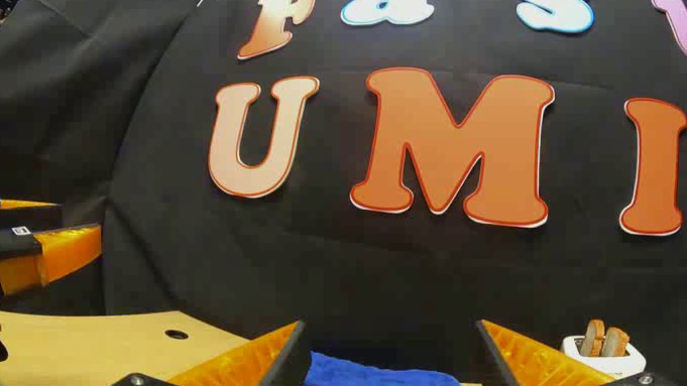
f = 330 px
Of the pair pixel (293, 309) and the blue cloth at (388, 385), the one farther out is pixel (293, 309).
Of the two, pixel (581, 51) and pixel (652, 141), the one nearest the camera is pixel (652, 141).
Straight-line distance, pixel (481, 170) to pixel (581, 51): 0.374 m.
